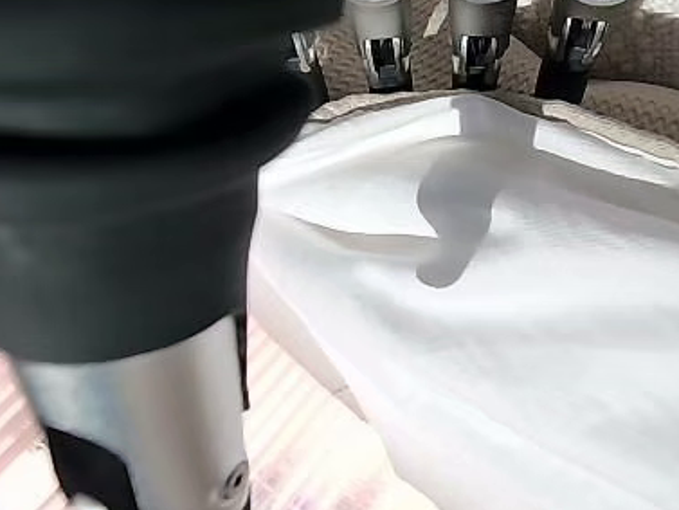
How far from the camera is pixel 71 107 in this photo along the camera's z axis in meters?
0.05

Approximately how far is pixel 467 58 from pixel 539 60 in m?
0.03

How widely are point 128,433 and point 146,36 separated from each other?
4.5 centimetres

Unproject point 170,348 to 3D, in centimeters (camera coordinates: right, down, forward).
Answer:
(-1.9, 1.1, 6.6)

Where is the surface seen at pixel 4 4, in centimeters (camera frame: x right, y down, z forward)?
(-2.6, -1.9, 4.7)

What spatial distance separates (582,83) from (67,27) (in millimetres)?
129

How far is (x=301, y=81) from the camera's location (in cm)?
6.4

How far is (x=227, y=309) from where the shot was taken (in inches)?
2.74

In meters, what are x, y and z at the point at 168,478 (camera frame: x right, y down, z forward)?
(-0.022, 0.029, 0.075)

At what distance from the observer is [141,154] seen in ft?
0.17

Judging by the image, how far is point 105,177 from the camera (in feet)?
0.17

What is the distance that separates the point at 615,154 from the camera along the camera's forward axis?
0.13m

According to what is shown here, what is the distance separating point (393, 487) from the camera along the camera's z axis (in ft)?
3.02

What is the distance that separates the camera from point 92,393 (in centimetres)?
6.8

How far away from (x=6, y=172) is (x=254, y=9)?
0.03 m

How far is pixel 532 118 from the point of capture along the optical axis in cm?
13.5
